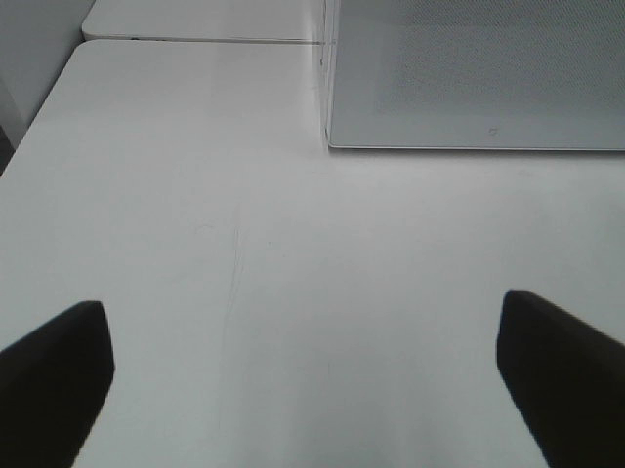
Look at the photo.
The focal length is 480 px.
how much farther point [358, 229] is than point [488, 399] (cm) = 10.6
viewer distance to point [73, 365] (cm) = 10.2
depth at point [391, 31] (cm) = 42.2
line length point [488, 399] to point [73, 365] (cm) = 33.3
point [305, 119] range from camera (cm) = 57.8
depth of point [520, 444] (cm) = 34.0
camera range to point [231, 180] (cm) = 50.6
